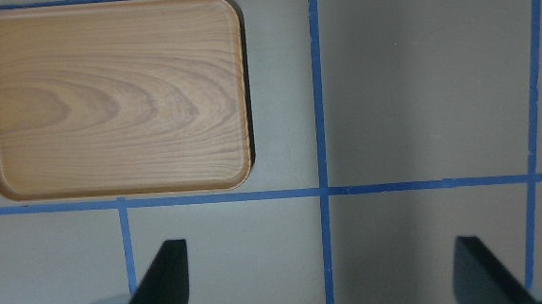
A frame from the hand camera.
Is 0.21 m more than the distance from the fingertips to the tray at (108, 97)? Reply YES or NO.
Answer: NO.
